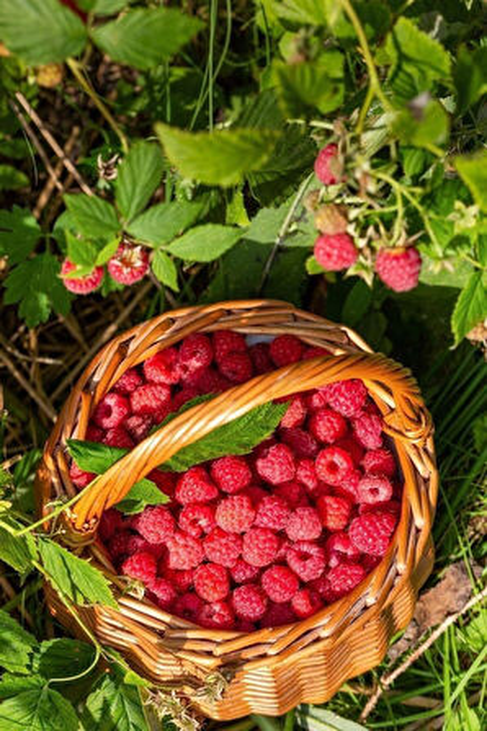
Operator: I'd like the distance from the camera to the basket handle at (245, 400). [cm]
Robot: 61.5 centimetres
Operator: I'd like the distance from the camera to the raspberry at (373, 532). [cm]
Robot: 69.4 centimetres
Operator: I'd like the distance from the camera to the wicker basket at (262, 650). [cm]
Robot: 65.9 centimetres
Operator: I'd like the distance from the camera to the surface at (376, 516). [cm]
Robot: 70.0 centimetres
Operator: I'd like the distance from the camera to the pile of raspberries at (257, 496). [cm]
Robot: 71.9 centimetres
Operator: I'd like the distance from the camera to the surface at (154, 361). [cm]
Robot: 73.2 centimetres
